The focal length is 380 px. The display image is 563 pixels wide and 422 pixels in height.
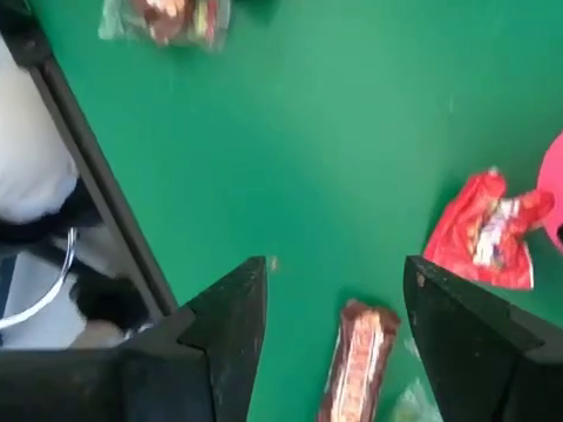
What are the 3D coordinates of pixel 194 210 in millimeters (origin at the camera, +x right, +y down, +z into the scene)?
(-58, 0, 258)

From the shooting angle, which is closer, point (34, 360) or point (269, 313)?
point (34, 360)

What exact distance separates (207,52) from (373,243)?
0.547ft

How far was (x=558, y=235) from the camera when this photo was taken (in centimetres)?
23.6

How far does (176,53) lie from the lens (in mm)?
250

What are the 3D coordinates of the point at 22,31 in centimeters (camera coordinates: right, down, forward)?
(-16.0, -11.1, 24.3)

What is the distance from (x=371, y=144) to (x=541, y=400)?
0.692 feet

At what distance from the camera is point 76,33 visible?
25.1 cm

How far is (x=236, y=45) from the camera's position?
249 millimetres

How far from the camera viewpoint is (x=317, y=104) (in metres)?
0.25

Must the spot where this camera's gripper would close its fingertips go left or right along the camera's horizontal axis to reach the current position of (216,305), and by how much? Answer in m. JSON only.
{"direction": "left", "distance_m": 0.029}

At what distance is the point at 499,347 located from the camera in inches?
2.51

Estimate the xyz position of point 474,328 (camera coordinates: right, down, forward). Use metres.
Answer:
(0.037, 0.023, 0.071)

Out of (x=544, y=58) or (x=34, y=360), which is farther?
(x=544, y=58)

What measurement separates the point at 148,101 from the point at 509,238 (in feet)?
0.82

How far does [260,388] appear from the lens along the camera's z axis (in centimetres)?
26.6

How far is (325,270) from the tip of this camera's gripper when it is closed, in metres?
0.15

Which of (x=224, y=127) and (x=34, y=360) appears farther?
(x=224, y=127)

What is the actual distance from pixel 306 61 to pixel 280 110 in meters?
0.04

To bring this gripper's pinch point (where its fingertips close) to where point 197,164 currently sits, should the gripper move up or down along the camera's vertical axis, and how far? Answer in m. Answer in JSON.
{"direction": "up", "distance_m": 0.049}

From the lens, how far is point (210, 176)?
10.07 inches

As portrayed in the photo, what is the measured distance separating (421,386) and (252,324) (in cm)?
22.8

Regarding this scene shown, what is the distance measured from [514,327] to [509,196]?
223mm

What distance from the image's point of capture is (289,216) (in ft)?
0.84

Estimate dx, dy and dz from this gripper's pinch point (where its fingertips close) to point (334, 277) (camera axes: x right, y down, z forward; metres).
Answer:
(0.020, 0.027, 0.150)
